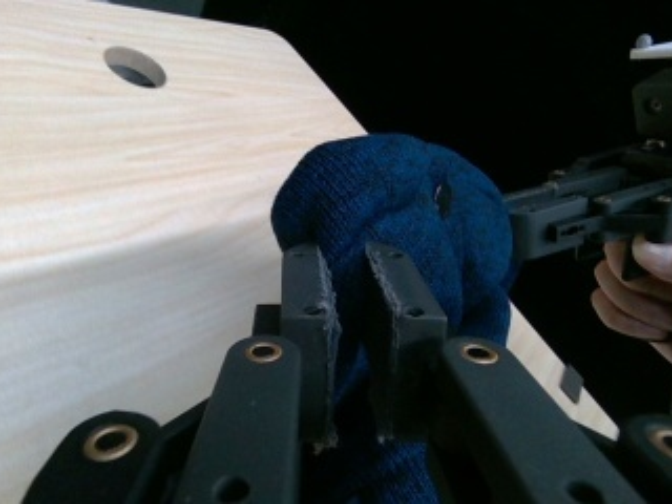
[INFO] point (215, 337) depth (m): 0.254
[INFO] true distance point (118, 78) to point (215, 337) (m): 0.222
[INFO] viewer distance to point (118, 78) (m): 0.337
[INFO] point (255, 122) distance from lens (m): 0.410
